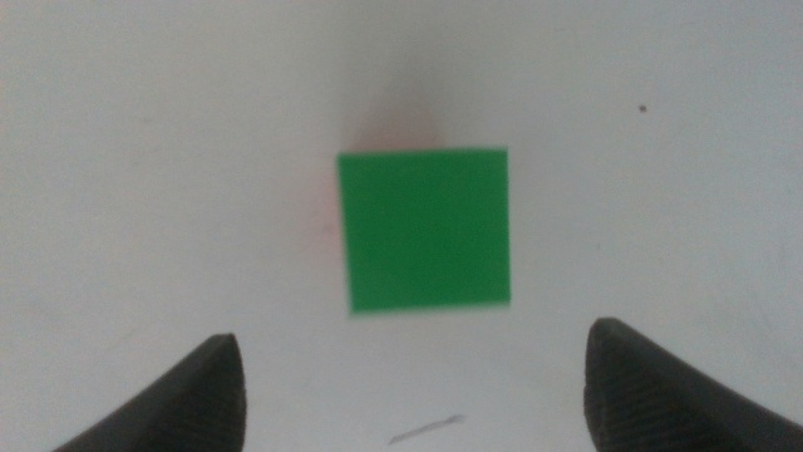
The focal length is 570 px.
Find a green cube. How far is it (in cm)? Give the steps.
Location: (424, 199)
Edges: (422, 150), (428, 307)
Size in pixels = sqrt((428 - 422)^2 + (307 - 150)^2) = 157 px
Actual size ≈ 4.5 cm
Distance from the camera = focal length * actual size / size in pixels = 570 * 4.5 / 157 = 16.3 cm
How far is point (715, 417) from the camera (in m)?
0.08
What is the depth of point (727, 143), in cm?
26.5
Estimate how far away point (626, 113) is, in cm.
25.9
